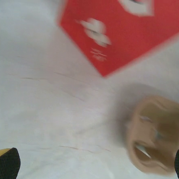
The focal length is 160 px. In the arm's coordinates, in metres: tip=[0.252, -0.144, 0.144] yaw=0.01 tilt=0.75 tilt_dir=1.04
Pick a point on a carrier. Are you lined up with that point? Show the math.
Carrier: at (159, 137)
Where the gripper would land, going straight down: (54, 139)
Gap right in the picture: about 0.171 m
Gap up in the picture: about -0.005 m
Picture right, in the arm's axes = (cos(yaw), sin(yaw)) = (cos(0.01), sin(0.01)) = (1.000, 0.010)
Picture up, in the arm's axes = (-sin(yaw), cos(yaw)) = (-0.010, 1.000)
Move = gap right * picture right + gap up * picture up = 0.171 * (1.000, 0.010) + (-0.005) * (-0.010, 1.000) = (0.171, -0.003) m
Target = tip + move = (0.252, -0.144) + (0.171, -0.003) = (0.423, -0.147) m
Length of the move = sqrt(0.171^2 + (-0.003)^2) = 0.171 m
Lined up (within 0.02 m)? 0.171 >= 0.02, so no
